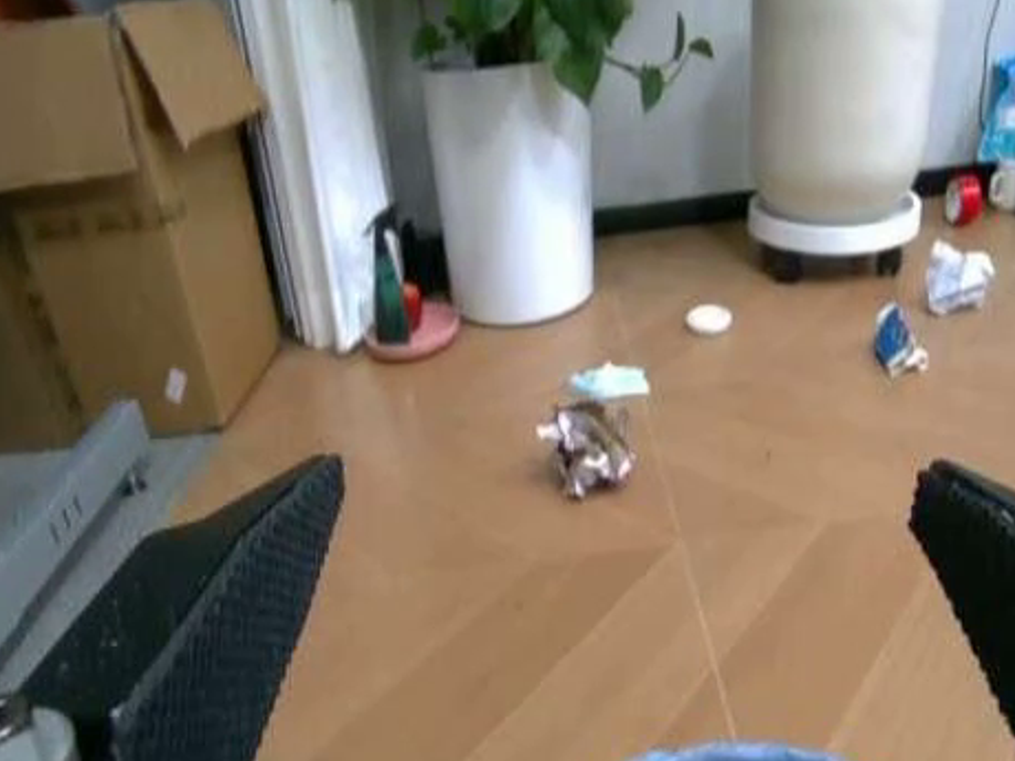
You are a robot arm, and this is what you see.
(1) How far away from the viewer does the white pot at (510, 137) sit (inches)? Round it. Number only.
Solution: 58
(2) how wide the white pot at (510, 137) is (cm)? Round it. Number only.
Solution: 34
